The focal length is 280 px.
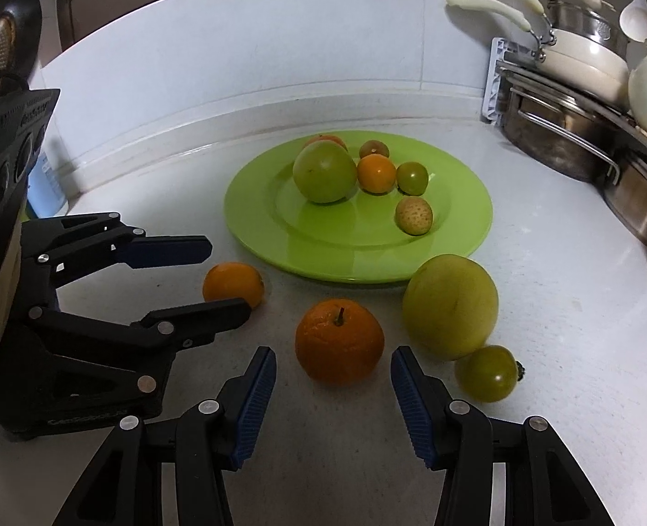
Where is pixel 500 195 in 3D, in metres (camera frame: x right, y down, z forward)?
(0.177, -0.070, 0.239)

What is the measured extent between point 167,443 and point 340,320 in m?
0.08

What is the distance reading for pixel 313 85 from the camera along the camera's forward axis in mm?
351

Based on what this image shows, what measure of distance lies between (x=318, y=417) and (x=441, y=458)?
0.239ft

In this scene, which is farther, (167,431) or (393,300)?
(393,300)

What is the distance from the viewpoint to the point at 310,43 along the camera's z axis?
0.30 metres

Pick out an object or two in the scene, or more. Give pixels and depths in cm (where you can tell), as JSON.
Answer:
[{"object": "green plate", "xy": [462, 199], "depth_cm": 20.7}, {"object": "large yellow-green fruit", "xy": [449, 314], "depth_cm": 10.8}, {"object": "bottle", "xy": [46, 185]}, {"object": "small green fruit", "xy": [488, 373], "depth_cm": 10.4}]

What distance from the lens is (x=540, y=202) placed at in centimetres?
23.2

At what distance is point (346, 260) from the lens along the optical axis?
0.17m

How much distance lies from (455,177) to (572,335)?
0.17 meters

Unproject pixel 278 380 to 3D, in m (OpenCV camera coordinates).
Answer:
(-0.023, 0.059, 0.133)

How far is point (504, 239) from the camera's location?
19.5cm

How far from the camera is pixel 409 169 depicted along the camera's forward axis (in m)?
0.22

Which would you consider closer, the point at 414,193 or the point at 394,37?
the point at 414,193

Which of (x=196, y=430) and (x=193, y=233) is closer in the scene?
(x=196, y=430)

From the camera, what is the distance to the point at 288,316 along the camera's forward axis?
0.16 m

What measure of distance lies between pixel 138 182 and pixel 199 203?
155 mm

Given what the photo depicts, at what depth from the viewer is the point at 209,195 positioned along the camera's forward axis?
10.33 inches
